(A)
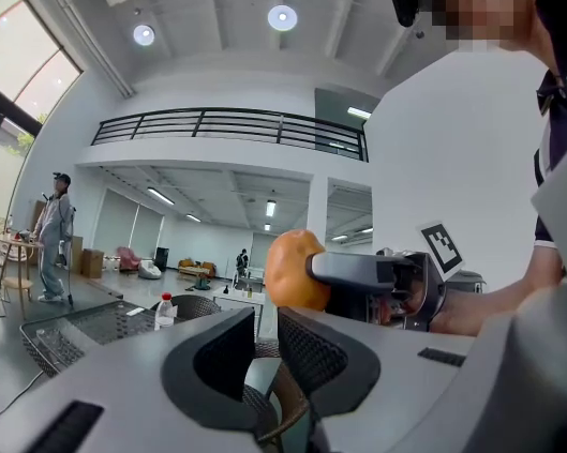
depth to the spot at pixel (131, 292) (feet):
8
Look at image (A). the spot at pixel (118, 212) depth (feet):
11
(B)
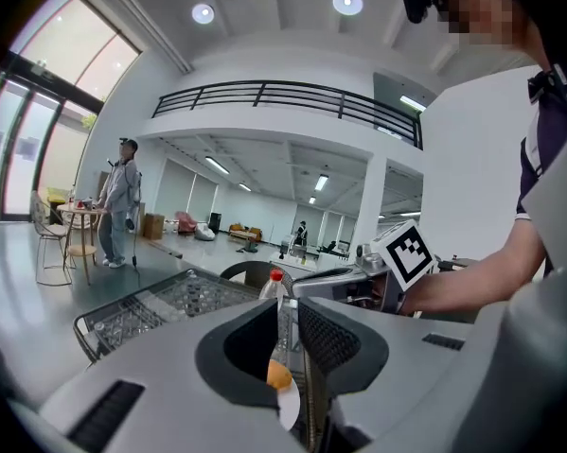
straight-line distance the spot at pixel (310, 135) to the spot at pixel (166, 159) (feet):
14
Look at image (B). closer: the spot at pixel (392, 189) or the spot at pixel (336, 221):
spot at pixel (392, 189)
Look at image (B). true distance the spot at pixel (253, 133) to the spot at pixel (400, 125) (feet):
9
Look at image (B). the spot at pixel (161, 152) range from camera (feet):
10
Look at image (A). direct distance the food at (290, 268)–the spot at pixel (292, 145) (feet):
10
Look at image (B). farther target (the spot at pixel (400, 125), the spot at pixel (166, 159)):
spot at pixel (166, 159)
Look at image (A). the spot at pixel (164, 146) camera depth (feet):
7
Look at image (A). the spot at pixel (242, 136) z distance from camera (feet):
8
